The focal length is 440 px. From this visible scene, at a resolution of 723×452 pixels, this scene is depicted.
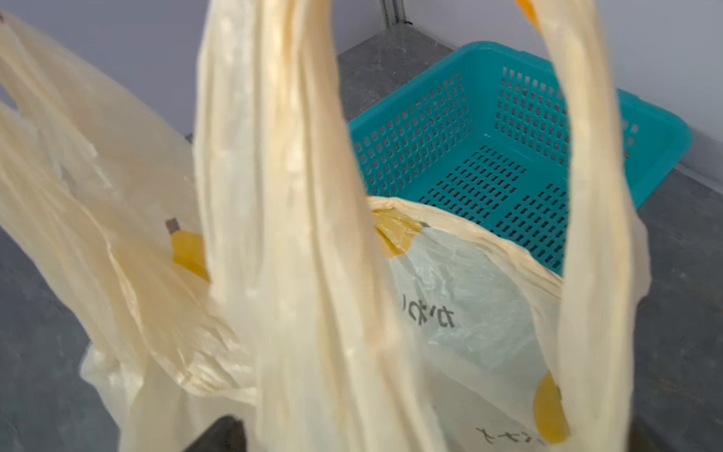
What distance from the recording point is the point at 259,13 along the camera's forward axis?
0.205 feet

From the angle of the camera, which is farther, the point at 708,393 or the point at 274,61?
the point at 708,393

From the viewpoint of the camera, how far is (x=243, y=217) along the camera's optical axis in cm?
7.5

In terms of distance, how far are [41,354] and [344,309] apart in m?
0.55

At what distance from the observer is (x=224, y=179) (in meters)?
0.07

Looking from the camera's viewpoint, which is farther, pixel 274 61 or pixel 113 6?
pixel 113 6

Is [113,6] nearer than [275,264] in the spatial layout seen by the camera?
No

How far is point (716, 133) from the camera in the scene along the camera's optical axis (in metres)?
0.40

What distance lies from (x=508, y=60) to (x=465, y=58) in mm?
48

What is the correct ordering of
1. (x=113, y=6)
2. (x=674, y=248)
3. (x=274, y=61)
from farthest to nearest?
1. (x=113, y=6)
2. (x=674, y=248)
3. (x=274, y=61)

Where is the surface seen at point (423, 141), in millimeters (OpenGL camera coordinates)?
(75, 92, -495)

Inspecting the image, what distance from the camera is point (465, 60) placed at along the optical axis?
0.48 metres

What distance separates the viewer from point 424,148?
1.639 feet

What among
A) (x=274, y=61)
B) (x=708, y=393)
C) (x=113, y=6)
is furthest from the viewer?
(x=113, y=6)

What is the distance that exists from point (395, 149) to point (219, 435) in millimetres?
410

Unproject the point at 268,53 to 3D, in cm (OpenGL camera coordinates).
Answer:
(-1.3, 2.3, -6.3)

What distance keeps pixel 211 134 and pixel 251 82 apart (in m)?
0.01

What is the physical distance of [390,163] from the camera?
48.1 centimetres

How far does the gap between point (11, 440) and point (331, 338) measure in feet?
1.68

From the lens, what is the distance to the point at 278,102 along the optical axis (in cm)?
6.5

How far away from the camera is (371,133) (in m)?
0.45

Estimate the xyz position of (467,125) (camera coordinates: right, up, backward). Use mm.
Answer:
(133, 118, -522)

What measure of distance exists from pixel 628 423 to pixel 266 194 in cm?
7.5
